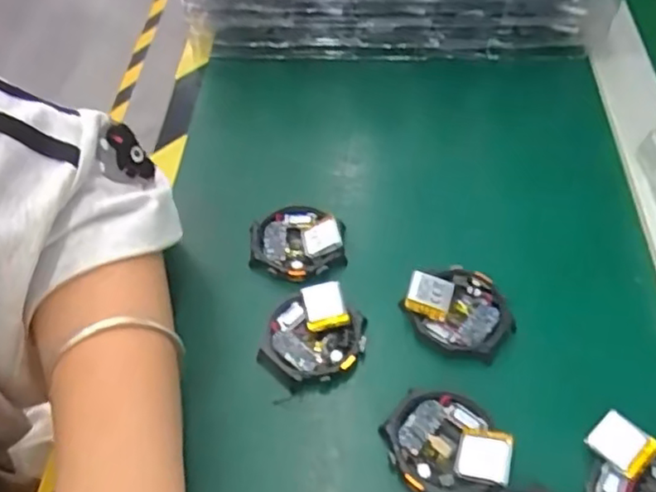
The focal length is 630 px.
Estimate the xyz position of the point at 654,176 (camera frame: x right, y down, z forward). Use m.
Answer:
(0.193, -0.042, 0.383)

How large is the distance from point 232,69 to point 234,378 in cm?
25.9

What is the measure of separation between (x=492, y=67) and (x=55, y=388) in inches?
14.46

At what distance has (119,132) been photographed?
30.5 cm

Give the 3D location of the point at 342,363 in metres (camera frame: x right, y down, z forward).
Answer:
(0.007, 0.058, 0.312)

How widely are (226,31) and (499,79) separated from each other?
20.1 centimetres

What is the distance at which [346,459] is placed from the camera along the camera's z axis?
0.291m

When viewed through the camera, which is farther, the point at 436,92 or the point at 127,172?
the point at 436,92

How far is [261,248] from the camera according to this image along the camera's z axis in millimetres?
356

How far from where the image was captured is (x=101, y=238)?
280 mm

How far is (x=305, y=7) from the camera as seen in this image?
43.9 centimetres

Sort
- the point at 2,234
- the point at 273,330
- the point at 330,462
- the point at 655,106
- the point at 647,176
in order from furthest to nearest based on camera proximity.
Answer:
the point at 655,106, the point at 647,176, the point at 273,330, the point at 330,462, the point at 2,234

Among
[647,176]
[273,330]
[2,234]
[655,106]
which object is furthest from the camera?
[655,106]

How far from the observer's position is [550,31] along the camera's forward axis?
448 mm

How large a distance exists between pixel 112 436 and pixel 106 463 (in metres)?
0.011

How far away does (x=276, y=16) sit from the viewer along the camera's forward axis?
441mm

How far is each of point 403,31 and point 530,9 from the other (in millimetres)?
86

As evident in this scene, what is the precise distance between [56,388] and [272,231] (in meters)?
0.154

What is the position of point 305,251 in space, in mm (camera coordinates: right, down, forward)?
(-13, 3, 361)

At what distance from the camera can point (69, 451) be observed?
0.764 feet

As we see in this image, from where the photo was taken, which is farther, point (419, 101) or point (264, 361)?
point (419, 101)

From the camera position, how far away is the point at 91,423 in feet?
0.786
